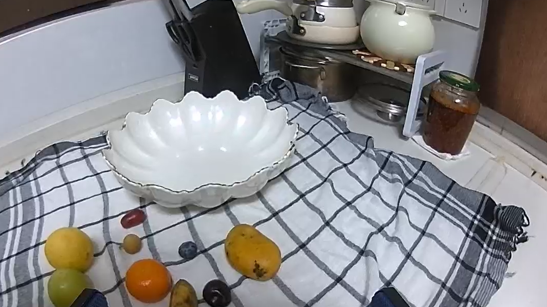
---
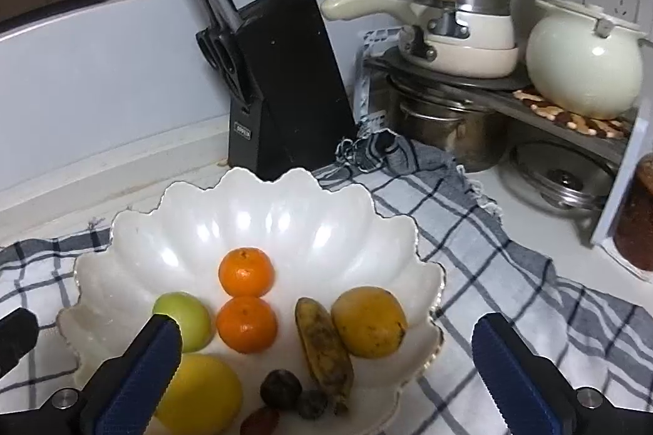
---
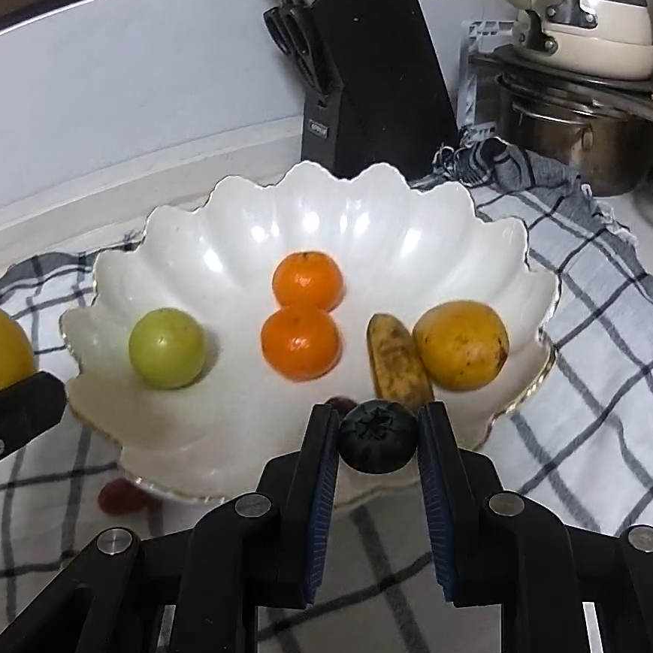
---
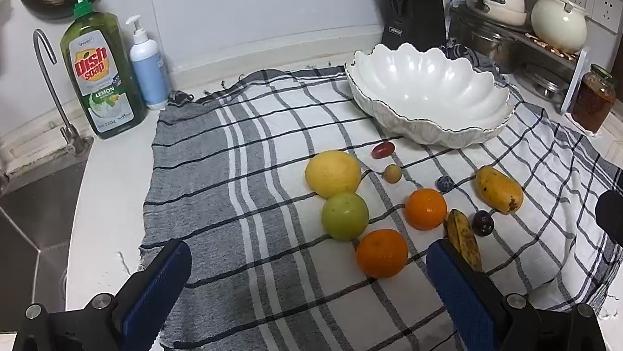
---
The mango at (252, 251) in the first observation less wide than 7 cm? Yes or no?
Yes

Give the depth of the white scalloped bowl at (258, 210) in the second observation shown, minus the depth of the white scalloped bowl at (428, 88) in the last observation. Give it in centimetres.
-13.1

